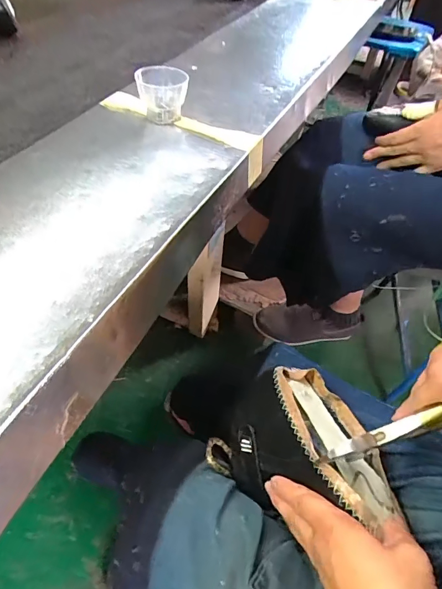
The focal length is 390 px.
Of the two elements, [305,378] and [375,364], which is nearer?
[305,378]

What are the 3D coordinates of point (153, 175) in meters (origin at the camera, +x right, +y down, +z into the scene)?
(-0.075, -0.131, 0.433)

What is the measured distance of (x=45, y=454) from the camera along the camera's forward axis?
276mm

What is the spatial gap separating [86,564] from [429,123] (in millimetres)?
984

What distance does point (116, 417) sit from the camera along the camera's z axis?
0.931m

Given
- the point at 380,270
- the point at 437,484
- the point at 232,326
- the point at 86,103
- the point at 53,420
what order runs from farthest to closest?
1. the point at 232,326
2. the point at 380,270
3. the point at 86,103
4. the point at 437,484
5. the point at 53,420

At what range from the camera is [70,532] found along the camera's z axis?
2.600ft

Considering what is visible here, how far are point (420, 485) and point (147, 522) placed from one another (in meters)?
0.267

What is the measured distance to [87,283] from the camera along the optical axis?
33.6 centimetres

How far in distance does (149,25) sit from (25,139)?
1.481ft

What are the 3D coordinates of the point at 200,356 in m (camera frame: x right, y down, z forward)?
(-0.057, 0.169, 1.076)

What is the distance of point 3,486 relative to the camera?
0.253 meters

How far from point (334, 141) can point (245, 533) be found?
63.0 centimetres

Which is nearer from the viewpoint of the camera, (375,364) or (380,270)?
(380,270)

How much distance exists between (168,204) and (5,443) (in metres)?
0.257

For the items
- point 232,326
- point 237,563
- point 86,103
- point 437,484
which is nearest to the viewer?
point 237,563

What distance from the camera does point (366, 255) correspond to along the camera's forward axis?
0.676m

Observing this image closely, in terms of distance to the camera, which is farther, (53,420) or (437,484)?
(437,484)

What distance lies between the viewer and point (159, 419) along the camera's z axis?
3.166 ft

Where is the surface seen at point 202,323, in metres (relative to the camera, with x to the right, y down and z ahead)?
(-0.048, 0.078, 1.057)

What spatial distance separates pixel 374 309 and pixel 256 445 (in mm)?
893

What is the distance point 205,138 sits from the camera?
1.594 feet

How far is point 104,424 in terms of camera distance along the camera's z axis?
2.985 feet
